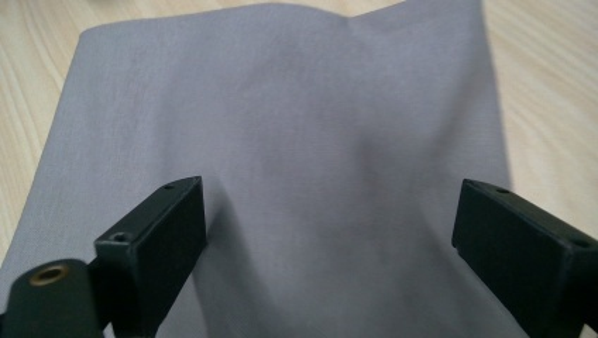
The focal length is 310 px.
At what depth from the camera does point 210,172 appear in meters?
0.110

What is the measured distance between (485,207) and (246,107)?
3.62 inches

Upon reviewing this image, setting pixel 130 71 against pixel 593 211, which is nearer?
pixel 593 211

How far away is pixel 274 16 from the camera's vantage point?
0.471 feet

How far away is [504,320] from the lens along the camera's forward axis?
8.8 centimetres

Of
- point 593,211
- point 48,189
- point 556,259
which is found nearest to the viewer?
point 556,259

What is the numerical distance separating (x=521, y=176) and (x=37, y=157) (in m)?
0.240

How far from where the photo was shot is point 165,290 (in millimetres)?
71

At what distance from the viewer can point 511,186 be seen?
0.130 m

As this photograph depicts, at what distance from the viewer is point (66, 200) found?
0.146m

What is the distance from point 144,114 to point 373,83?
0.109 meters

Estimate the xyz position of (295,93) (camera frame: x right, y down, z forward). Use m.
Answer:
(-0.001, -0.031, 0.126)

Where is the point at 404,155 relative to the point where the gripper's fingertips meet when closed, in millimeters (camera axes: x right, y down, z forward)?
(32, -14, 6)

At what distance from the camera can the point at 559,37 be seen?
6.12 inches

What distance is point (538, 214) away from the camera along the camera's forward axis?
0.228ft

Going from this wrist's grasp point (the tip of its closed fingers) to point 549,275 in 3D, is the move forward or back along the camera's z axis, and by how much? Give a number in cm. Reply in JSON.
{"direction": "back", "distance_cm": 5.0}

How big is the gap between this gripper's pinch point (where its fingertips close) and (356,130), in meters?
0.028

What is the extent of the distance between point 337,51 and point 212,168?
76mm

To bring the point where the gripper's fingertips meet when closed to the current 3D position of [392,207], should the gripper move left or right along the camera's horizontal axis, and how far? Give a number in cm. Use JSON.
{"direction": "right", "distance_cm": 2.7}

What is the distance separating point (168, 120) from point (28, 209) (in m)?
0.083

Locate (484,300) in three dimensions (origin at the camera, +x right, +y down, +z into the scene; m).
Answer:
(0.055, 0.039, 0.090)

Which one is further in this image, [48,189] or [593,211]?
[48,189]

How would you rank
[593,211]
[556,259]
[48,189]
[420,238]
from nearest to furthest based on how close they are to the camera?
[556,259] < [420,238] < [593,211] < [48,189]

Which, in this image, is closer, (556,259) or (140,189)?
(556,259)

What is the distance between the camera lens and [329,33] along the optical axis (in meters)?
0.141

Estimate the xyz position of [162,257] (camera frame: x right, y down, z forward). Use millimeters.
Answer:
(-31, 20, 70)

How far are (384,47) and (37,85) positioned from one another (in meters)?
0.202
